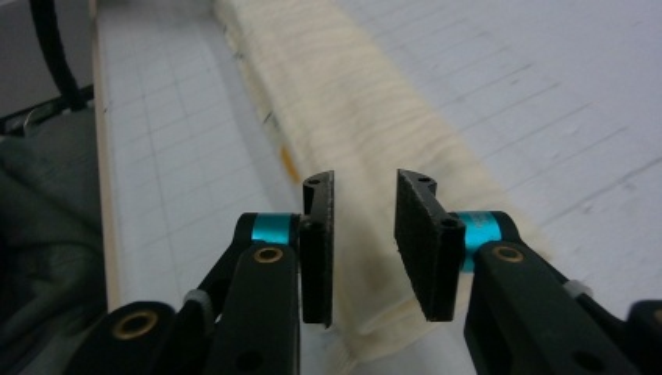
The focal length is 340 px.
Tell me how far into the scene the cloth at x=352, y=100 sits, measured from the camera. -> About 0.186 metres.
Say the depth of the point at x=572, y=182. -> About 0.149 metres.
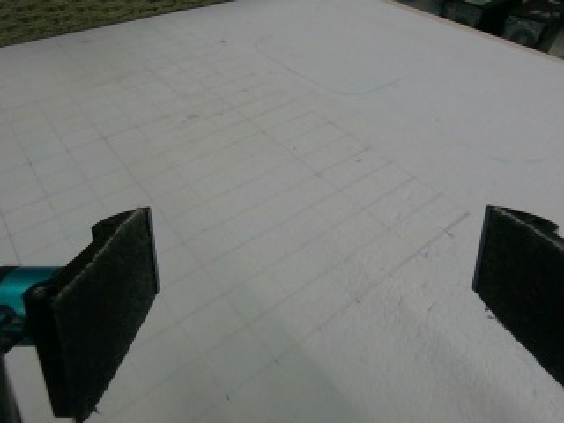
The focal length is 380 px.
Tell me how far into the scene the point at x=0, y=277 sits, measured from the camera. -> About 0.075 metres.
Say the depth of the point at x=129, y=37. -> About 0.388 metres.
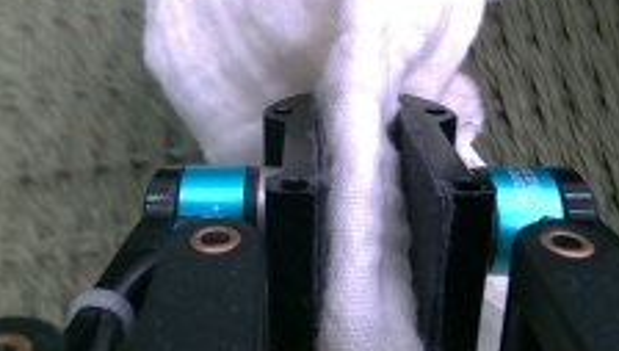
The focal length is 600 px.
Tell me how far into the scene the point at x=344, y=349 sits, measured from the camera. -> About 0.087 metres.
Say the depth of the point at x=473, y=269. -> About 0.083 metres.
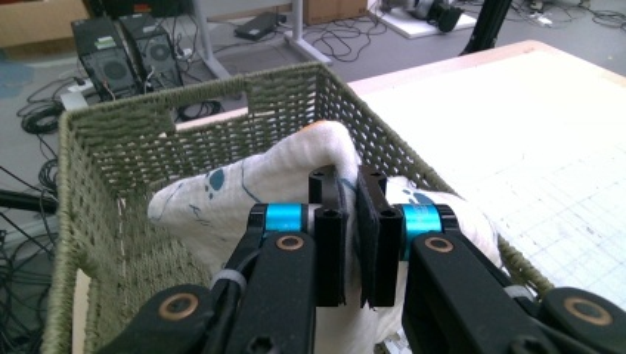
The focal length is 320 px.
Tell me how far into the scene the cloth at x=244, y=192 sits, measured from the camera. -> About 0.147 metres.
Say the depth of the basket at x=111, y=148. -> About 0.321 metres.
